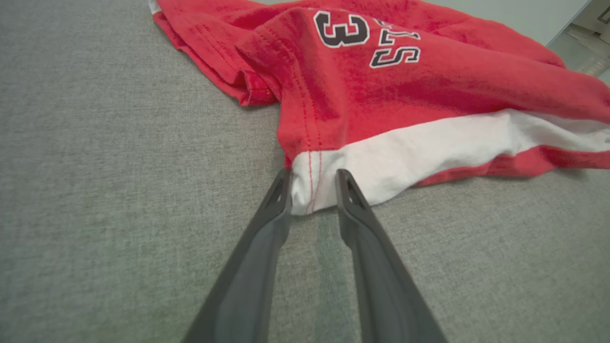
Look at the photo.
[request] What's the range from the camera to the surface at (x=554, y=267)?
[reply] approximately 130 mm
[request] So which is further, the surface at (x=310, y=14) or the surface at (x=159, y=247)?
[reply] the surface at (x=310, y=14)
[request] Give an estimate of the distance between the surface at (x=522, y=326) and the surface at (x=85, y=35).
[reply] approximately 318 mm
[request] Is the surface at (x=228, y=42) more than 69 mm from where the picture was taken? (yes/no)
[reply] yes
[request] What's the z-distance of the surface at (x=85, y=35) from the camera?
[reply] approximately 155 mm
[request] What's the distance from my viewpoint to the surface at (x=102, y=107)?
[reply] approximately 122 mm
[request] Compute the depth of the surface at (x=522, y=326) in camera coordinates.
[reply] approximately 108 mm
